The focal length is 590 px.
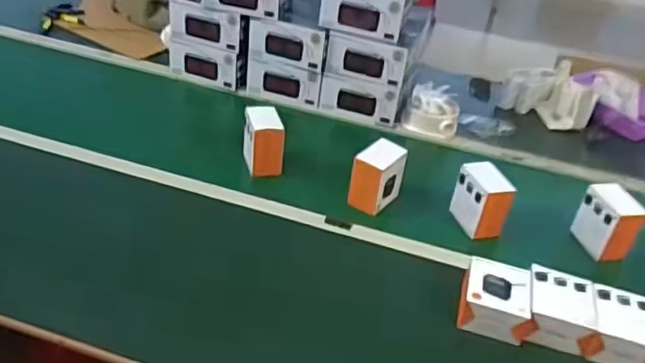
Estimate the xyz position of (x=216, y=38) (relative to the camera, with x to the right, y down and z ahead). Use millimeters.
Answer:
(-251, -338, 1408)

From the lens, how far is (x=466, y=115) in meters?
1.494

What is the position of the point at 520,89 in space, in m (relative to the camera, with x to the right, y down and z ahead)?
(0.508, -0.237, 1.523)

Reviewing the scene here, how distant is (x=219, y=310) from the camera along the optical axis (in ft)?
3.419

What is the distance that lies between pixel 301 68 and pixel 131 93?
1.699 feet

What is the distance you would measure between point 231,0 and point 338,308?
0.719 metres

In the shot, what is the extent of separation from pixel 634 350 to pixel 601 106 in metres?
0.804

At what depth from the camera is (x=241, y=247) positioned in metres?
1.086

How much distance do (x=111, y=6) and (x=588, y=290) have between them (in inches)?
54.46

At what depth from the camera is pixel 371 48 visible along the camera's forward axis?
1322mm

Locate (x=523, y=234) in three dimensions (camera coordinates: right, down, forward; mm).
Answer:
(452, 120, 1334)

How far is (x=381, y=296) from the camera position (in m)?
1.218

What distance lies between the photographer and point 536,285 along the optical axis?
942 mm

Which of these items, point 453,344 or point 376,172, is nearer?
point 376,172

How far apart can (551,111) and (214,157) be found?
35.02 inches

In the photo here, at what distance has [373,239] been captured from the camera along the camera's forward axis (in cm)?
110.1

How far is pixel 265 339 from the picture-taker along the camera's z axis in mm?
1097

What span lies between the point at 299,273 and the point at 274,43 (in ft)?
1.804

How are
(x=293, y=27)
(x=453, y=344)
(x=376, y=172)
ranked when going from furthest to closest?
(x=293, y=27)
(x=453, y=344)
(x=376, y=172)

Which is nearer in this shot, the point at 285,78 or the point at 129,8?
the point at 285,78

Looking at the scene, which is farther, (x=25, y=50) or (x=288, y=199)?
(x=25, y=50)

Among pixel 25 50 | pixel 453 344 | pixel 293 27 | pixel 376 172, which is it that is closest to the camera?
pixel 376 172

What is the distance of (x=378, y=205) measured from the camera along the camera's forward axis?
1.129 metres
